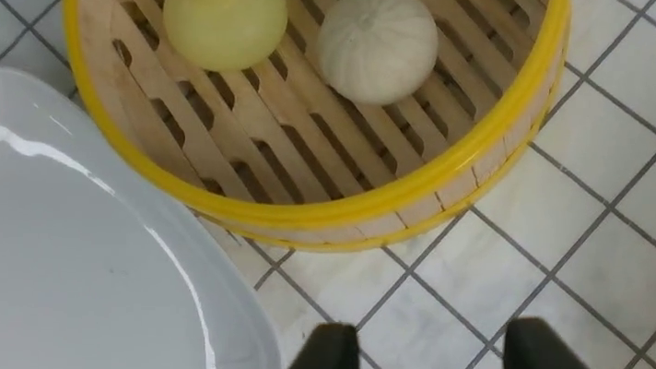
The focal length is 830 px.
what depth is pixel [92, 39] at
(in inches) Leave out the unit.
15.3

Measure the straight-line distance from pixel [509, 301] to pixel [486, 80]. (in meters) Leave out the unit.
0.099

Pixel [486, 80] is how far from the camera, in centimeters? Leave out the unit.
37.0

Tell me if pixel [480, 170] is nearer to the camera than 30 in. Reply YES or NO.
YES.

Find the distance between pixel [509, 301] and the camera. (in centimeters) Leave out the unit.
36.4

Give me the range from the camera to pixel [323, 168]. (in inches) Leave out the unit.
14.8

